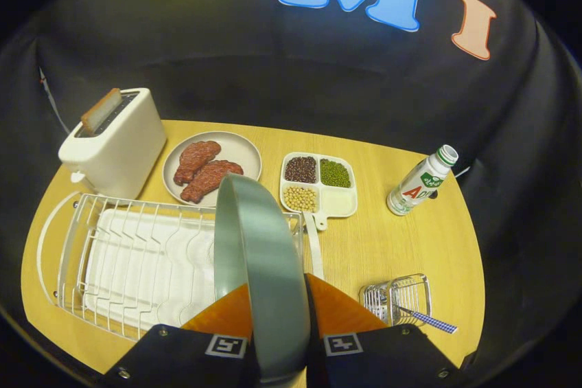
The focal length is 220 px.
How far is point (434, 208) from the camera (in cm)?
47.2
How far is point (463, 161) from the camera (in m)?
0.732
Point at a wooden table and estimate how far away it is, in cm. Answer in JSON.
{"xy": [391, 243], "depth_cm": 40.3}
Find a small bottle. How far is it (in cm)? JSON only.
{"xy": [422, 181], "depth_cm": 35.1}
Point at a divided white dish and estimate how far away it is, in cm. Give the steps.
Location: (318, 185)
Opposite edges: (279, 187), (357, 196)
Apparent span = √((357 − 279)² + (196 − 187)²) = 79 px
Physical span ≈ 15.9 cm
Depth = focal length × physical span ÷ apparent span = 220 × 15.9 ÷ 79 = 44.3 cm
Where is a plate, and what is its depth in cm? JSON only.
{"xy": [261, 264], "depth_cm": 8.9}
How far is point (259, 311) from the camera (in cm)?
7.4
